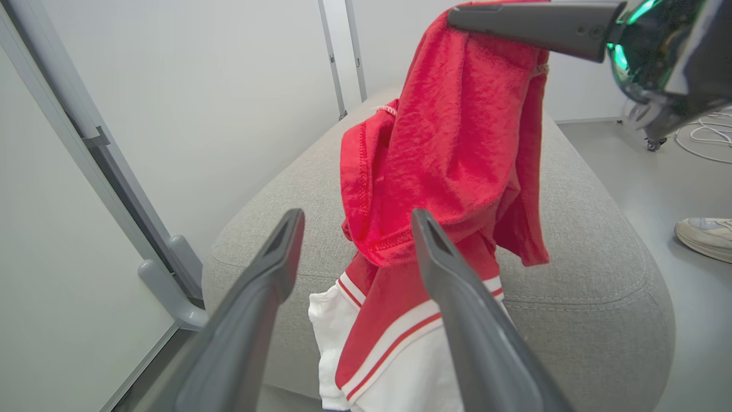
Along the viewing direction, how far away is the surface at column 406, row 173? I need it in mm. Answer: Somewhere near 162mm.
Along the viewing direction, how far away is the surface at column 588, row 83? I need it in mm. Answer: Somewhere near 1166mm.
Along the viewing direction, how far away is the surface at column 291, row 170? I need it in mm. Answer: Somewhere near 552mm.
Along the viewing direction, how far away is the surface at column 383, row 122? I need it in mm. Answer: Somewhere near 180mm.
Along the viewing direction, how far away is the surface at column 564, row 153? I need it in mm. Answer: Somewhere near 419mm.
